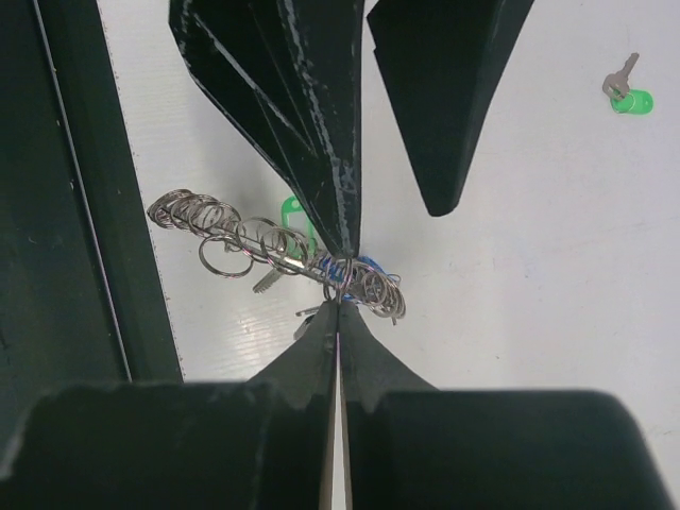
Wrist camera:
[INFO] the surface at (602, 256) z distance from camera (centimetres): 39.5
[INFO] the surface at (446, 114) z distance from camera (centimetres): 13.1
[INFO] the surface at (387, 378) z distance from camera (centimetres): 8.0
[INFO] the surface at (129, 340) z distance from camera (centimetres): 28.5
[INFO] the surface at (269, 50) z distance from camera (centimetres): 10.7
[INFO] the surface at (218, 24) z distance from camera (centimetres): 10.4
